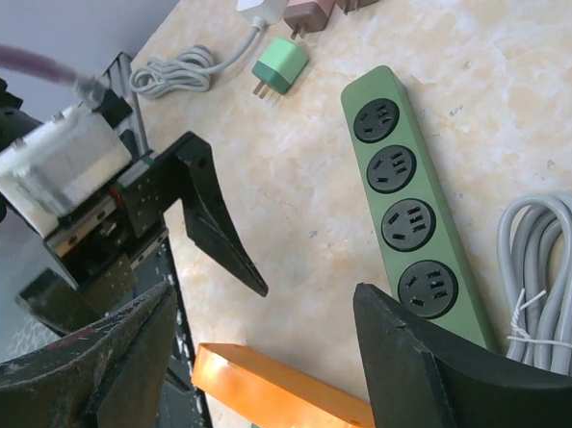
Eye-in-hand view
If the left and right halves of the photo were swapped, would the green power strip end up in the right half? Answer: no
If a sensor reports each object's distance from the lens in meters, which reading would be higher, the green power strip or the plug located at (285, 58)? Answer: the plug
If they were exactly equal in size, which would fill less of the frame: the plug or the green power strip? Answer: the plug
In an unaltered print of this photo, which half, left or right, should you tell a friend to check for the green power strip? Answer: right
